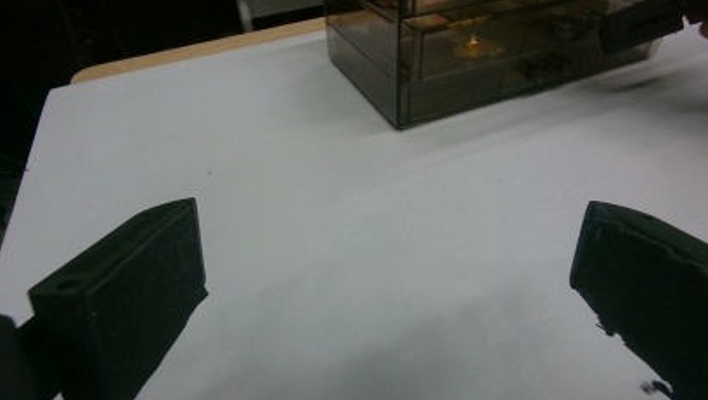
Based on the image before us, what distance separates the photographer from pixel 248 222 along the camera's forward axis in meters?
0.199

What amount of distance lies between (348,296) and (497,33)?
18.5cm

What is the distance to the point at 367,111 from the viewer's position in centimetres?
27.1

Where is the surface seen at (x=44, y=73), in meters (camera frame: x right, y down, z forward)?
(-0.862, -0.352, 1.030)

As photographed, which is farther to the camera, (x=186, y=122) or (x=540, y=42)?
(x=186, y=122)

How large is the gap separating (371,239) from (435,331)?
0.054m

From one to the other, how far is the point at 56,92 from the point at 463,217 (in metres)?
0.358

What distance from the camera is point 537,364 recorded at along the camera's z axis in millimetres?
138

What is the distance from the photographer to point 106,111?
29.4 cm

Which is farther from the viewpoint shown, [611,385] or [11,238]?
[11,238]

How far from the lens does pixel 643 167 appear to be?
21.2cm

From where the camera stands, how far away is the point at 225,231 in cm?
19.6

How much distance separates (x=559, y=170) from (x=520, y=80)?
0.273 ft

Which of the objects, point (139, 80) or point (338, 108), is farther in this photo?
point (139, 80)

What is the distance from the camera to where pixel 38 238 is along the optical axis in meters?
0.200

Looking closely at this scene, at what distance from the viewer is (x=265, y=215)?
20.2 cm

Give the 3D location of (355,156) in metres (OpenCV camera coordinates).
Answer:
(0.001, -0.027, 0.234)
